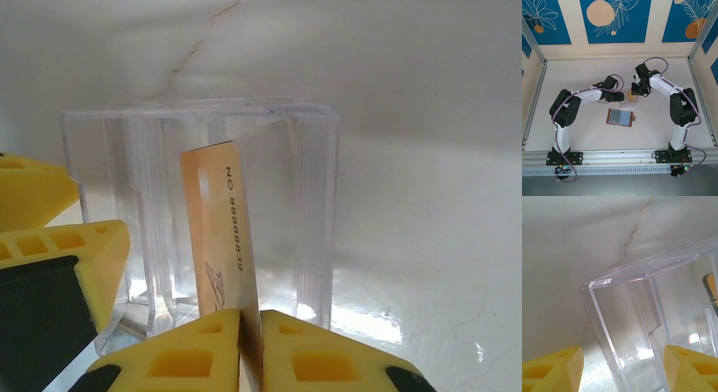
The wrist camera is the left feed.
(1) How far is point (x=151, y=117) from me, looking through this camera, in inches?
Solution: ~6.6 inches
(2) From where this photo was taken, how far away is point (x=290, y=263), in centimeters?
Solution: ~16.5 centimeters
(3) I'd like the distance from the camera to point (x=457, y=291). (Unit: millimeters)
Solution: ~146 millimeters
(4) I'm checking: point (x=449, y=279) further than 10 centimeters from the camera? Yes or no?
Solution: yes
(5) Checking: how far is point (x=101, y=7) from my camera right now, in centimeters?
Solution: ~16.1 centimeters
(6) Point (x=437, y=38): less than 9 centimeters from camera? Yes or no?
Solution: no
